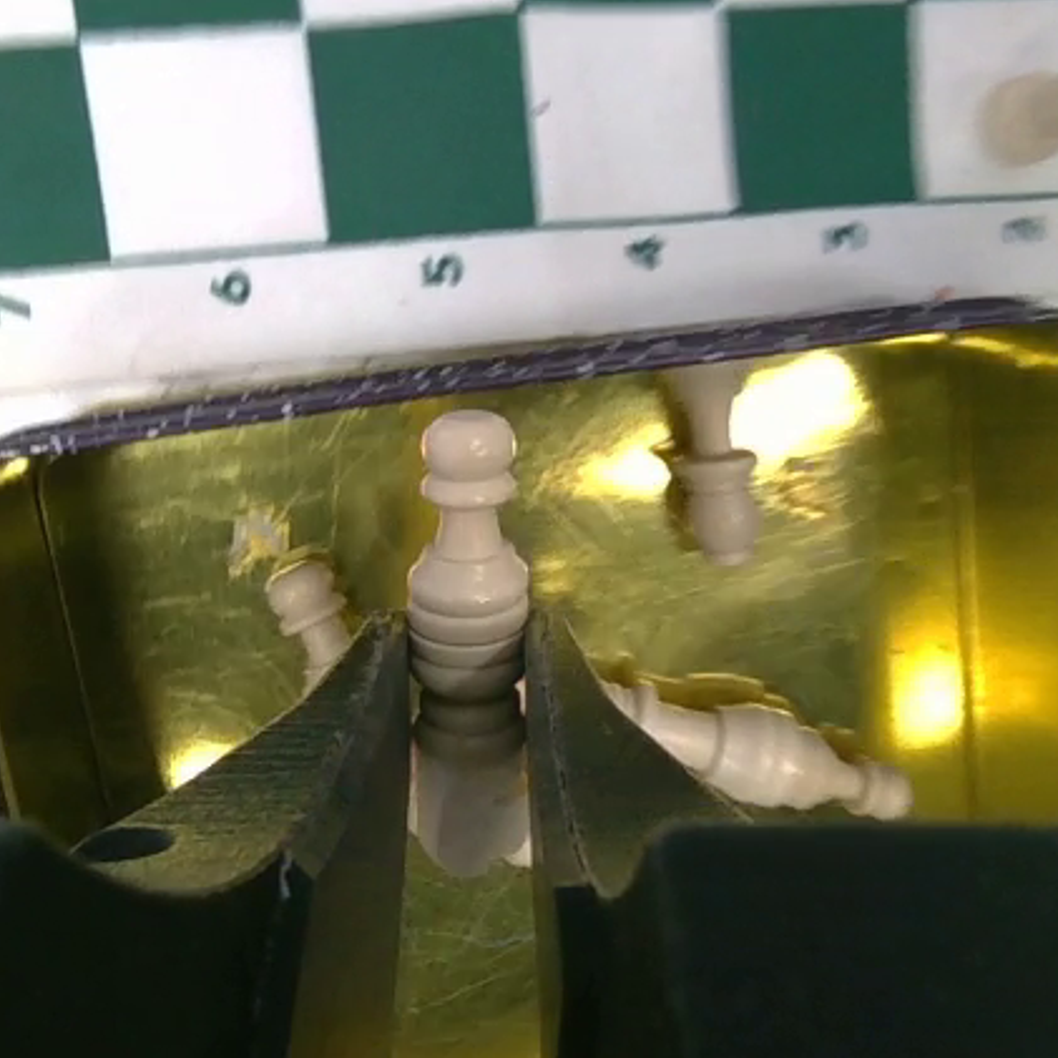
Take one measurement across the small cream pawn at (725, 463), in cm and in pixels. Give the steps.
Actual size: about 1.4 cm
Edge pixels: (673, 468), (755, 461)
Size in the image = sqrt((755 - 673)^2 + (468 - 461)^2) = 82 px
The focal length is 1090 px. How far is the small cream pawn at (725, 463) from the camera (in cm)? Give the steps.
Distance = focal length * actual size / size in the image = 1090 * 1.4 / 82 = 18.6 cm
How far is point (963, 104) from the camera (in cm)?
20.1
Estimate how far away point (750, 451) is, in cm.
19.1
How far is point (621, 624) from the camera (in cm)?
20.7
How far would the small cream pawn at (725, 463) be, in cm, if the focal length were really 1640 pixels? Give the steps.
Distance = focal length * actual size / size in the image = 1640 * 1.4 / 82 = 28.0 cm
